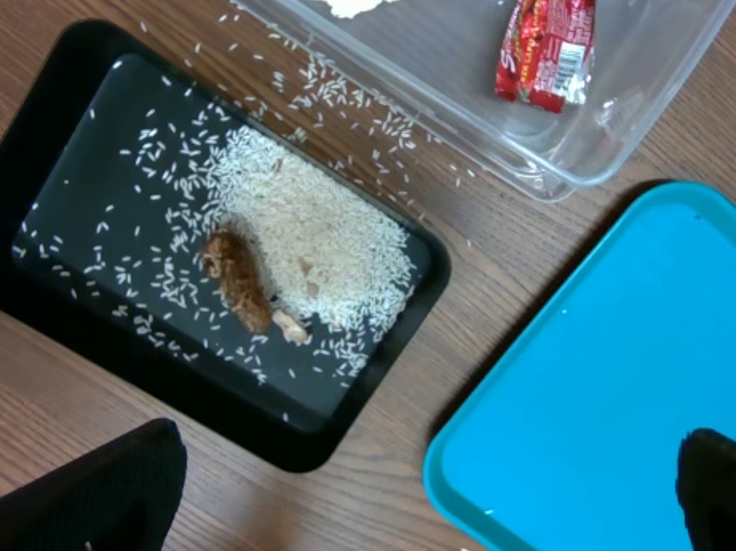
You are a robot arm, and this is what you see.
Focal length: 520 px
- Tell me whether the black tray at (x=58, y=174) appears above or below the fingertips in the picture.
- above
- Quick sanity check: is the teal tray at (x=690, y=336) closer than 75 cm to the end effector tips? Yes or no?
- yes
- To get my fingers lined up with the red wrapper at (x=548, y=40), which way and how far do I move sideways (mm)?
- 70 mm to the right
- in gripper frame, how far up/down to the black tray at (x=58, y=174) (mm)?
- 23 mm down
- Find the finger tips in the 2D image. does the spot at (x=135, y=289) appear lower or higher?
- higher
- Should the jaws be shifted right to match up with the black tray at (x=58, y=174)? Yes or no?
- no
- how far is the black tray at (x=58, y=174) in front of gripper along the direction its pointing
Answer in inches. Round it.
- 10 in
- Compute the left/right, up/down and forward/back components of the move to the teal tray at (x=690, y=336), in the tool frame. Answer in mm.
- 190 mm to the right, then 145 mm down, then 253 mm forward
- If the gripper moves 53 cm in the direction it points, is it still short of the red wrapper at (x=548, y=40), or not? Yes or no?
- no
